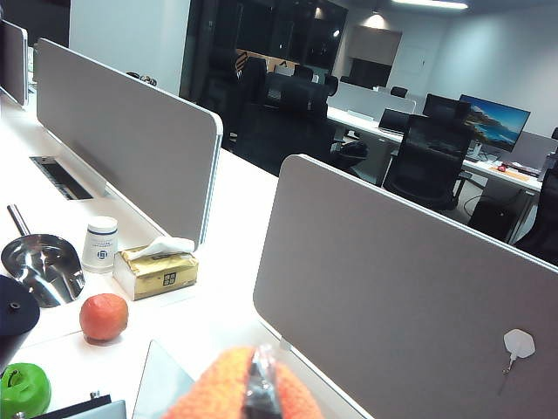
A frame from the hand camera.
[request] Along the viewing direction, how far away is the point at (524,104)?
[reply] 3.98 meters.
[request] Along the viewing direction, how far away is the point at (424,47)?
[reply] 4.60 meters.
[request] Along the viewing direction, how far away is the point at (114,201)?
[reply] 1.13 meters.
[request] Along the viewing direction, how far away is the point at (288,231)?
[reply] 0.67 meters.
